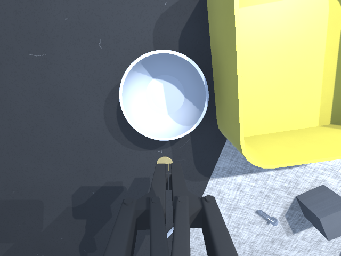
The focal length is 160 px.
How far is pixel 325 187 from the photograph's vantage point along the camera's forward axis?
23.9 cm

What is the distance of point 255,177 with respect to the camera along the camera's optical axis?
0.795 feet

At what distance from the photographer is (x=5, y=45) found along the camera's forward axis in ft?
0.640

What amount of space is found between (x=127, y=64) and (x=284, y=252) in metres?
0.392

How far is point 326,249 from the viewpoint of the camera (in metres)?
0.281

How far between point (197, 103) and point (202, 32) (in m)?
0.082

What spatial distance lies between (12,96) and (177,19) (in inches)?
9.02

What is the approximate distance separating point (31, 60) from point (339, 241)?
1.745 ft

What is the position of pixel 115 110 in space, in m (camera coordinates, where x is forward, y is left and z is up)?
(0.216, 0.072, 0.023)

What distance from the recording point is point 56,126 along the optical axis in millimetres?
223

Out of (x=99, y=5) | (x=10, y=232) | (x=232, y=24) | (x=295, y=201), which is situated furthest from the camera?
(x=10, y=232)

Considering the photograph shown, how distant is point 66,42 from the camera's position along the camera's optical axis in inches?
7.62

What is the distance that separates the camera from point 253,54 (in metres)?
0.193

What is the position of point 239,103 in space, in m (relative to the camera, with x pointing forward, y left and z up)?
(0.135, -0.056, 0.020)

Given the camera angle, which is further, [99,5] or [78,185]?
[78,185]

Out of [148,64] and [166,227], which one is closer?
[148,64]

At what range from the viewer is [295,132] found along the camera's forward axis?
0.211 metres
